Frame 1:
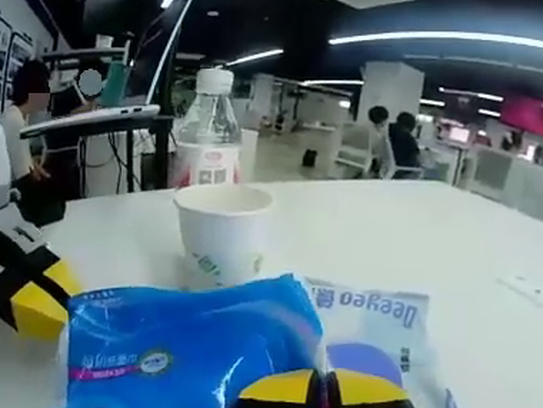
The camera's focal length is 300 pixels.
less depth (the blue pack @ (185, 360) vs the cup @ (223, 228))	blue pack
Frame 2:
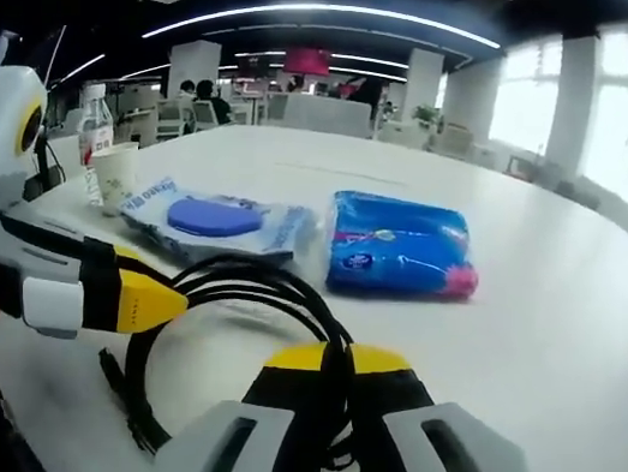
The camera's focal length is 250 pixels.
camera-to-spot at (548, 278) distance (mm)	231
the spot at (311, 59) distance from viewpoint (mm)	2774
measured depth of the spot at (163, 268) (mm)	200
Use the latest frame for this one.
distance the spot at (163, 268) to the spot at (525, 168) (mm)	3027
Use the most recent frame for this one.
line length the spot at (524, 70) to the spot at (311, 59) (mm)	3071
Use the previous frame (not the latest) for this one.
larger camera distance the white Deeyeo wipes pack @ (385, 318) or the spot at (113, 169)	spot at (113, 169)
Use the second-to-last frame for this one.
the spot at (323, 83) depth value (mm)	4882
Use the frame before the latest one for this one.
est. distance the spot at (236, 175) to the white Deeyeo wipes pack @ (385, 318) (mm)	173
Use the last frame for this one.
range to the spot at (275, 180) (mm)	418
